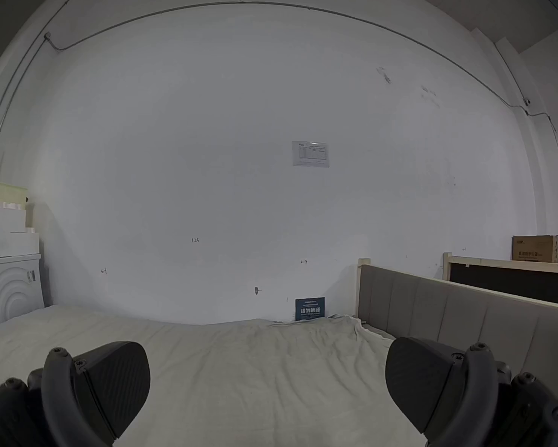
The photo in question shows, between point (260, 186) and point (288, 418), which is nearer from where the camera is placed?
point (288, 418)

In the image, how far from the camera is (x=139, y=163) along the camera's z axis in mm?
1099

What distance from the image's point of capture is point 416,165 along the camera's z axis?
53.59 inches

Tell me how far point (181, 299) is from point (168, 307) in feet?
0.345

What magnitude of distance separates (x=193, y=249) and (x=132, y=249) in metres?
0.389

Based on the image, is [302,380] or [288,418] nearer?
[288,418]

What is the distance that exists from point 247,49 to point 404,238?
1.759m

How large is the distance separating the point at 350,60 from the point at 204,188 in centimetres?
152.4

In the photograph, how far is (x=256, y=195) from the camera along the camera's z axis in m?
1.184

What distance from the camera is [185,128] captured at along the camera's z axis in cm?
115.2

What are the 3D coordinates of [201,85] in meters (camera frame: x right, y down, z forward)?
(-0.508, -0.932, 1.182)

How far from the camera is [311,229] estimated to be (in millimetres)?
1213

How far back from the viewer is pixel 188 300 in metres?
1.086

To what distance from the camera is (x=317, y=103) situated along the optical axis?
4.205 feet

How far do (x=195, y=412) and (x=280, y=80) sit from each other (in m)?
1.719

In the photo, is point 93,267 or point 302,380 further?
point 93,267

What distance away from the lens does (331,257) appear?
1218 millimetres

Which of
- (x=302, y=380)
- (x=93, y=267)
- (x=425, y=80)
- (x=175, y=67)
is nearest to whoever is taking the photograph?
(x=302, y=380)

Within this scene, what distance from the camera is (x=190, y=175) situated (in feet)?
3.743

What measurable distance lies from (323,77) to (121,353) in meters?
1.716

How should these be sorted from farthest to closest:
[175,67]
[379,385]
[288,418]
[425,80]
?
[425,80] → [175,67] → [379,385] → [288,418]

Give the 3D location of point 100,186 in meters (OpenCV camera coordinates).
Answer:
(-1.144, -0.254, 1.051)

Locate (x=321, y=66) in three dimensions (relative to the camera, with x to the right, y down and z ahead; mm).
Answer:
(324, -1182, 1318)
